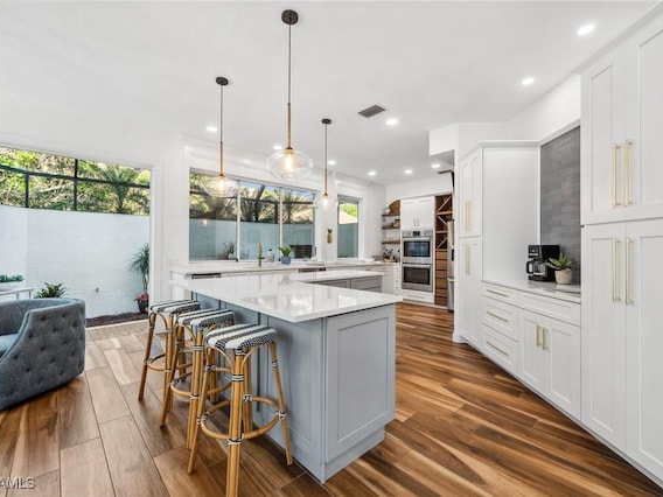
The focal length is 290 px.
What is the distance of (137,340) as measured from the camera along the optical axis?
12.4 feet

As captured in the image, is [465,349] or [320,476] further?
[465,349]

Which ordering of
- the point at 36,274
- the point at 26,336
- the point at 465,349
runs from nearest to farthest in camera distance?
1. the point at 26,336
2. the point at 465,349
3. the point at 36,274

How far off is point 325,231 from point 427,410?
448cm

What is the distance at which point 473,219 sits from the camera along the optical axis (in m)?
3.52

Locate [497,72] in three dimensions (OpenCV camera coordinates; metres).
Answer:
(1.59, -1.68, 2.78)

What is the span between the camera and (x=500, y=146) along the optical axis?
3292 millimetres

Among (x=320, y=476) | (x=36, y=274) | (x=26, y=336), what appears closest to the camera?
(x=320, y=476)

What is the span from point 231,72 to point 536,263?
138 inches

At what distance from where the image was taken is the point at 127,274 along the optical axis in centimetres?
550

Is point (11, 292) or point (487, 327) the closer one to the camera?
point (487, 327)

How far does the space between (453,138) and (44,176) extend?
20.9 ft

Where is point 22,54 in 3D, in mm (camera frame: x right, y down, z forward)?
(-2687, -1692, 2471)

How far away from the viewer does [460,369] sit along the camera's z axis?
2996 millimetres

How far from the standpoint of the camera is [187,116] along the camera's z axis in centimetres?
365

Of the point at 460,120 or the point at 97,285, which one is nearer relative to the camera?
the point at 460,120

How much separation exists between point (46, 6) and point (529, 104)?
177 inches

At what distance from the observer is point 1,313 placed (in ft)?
8.37

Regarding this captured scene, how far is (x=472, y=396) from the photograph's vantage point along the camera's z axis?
246 centimetres

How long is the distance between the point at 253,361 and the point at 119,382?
64.9 inches

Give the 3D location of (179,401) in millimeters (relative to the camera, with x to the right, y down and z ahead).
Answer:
(-1234, 1241, 2315)

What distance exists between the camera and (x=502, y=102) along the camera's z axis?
3337mm

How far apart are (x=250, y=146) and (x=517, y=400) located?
4.74m
